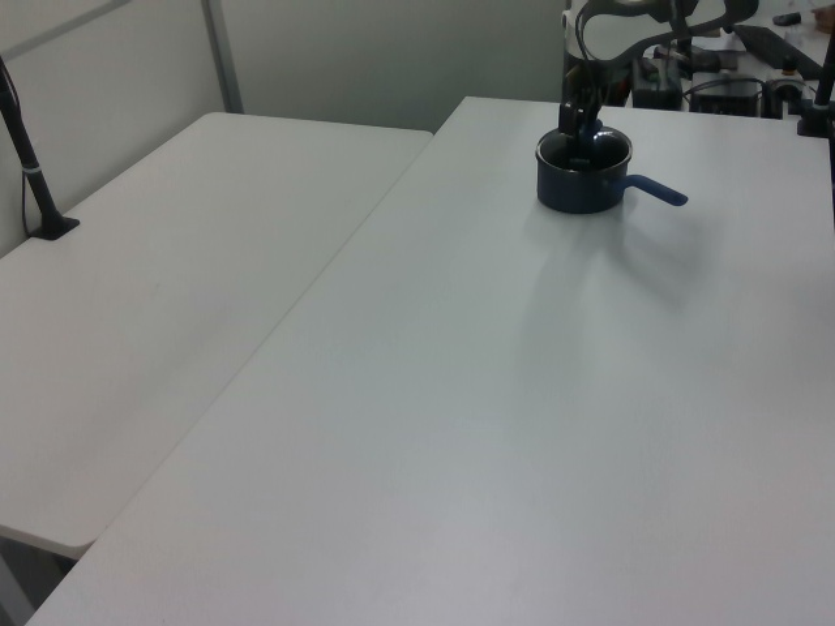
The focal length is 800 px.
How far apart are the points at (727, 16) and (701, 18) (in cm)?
3.3
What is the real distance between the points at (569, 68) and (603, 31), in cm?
20.9
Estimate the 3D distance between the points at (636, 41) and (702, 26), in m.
0.094
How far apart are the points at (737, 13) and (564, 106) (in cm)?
36.8
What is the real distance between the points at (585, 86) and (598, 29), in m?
0.205
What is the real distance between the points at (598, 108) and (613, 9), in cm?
32.1
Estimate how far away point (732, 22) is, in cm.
102.3
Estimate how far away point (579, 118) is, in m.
1.378
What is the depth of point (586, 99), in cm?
135.9
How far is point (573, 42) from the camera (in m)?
1.278
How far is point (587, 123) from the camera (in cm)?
145.6
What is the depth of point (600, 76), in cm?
131.2
